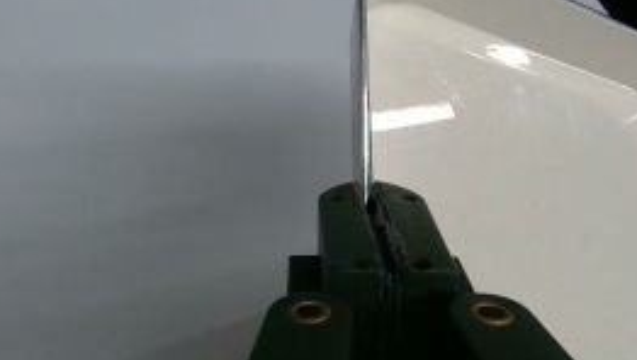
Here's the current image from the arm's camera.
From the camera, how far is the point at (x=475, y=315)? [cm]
Depth: 7.1 cm.
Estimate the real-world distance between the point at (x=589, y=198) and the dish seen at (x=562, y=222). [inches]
Approximately 0.8 in.
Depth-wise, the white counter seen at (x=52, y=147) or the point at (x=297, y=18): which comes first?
Closer: the white counter seen at (x=52, y=147)
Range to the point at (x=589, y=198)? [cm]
Depth: 19.7 cm.
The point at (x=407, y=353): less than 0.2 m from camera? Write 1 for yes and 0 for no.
1
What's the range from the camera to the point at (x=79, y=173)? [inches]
Approximately 8.2 in.
